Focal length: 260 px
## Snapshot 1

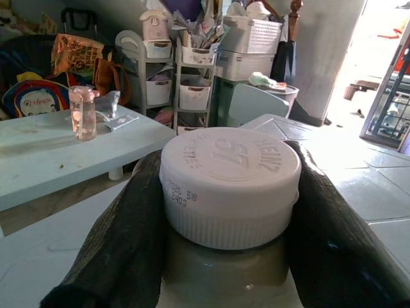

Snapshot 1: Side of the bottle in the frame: left.
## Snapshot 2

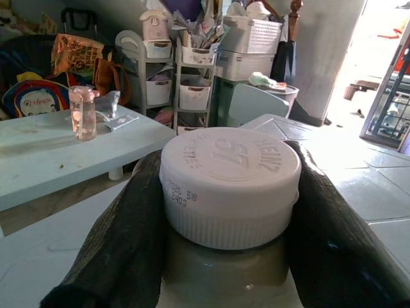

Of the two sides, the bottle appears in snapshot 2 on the left.
